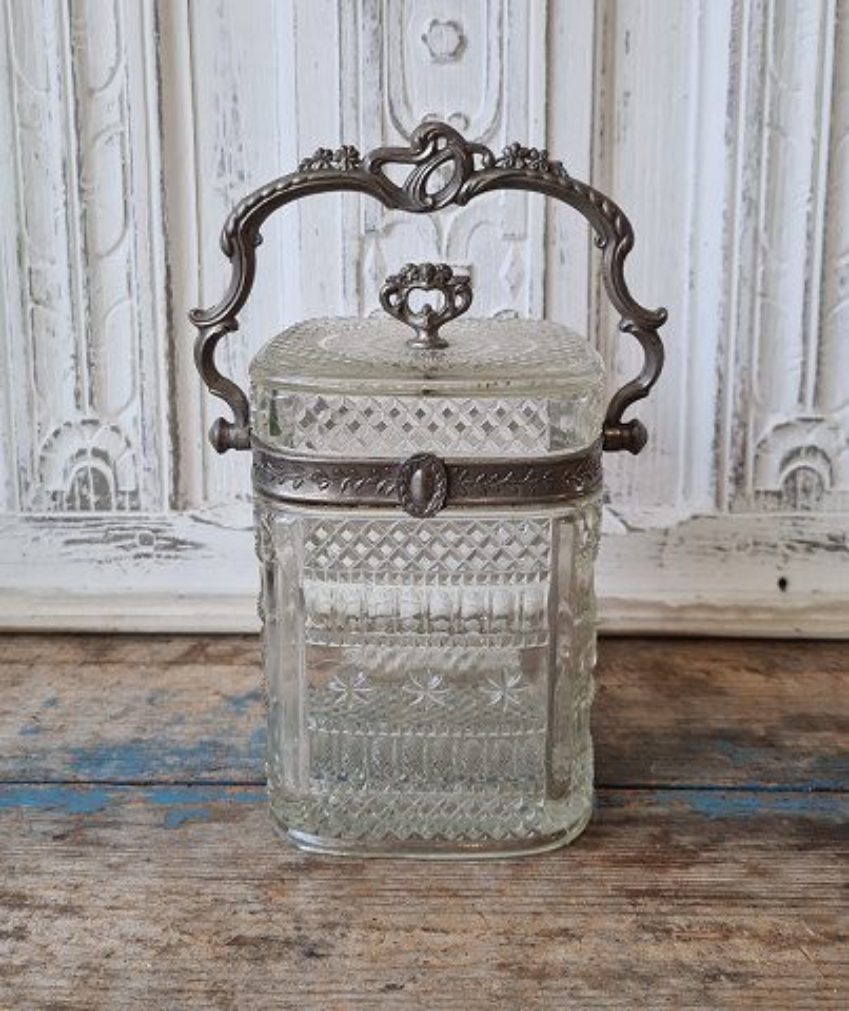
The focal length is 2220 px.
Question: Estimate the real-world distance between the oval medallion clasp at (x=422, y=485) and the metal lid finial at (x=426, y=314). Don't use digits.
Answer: Sixty-five millimetres

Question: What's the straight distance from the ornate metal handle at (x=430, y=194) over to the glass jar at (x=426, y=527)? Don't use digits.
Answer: One hundred nineteen millimetres

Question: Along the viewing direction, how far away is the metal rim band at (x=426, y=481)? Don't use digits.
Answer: Seven hundred forty-six millimetres

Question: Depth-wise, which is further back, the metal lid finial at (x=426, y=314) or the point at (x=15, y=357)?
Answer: The point at (x=15, y=357)

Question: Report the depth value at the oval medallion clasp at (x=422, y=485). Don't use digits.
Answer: Seven hundred forty-seven millimetres

